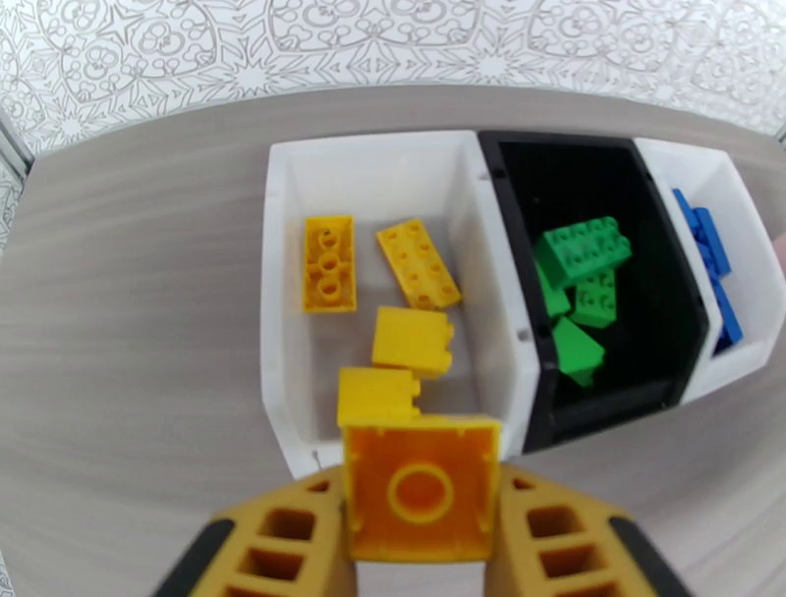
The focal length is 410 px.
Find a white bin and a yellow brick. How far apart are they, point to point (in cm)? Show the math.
White bin: pixel (380, 179), depth ≈ 24.5 cm
Yellow brick: pixel (423, 278), depth ≈ 26.0 cm
Difference in the image plane ≈ 6.6 cm
Depth difference = 26.0 − 24.5 = 1.5 cm
Straight-line distance = √(difference in the image plane² + depth difference²) = √(6.6² + 1.5²) = 6.8 cm
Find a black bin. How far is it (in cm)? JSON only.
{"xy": [555, 181], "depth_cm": 26.8}
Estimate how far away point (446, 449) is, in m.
0.072
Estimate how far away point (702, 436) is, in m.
0.241
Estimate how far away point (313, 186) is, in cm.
24.0
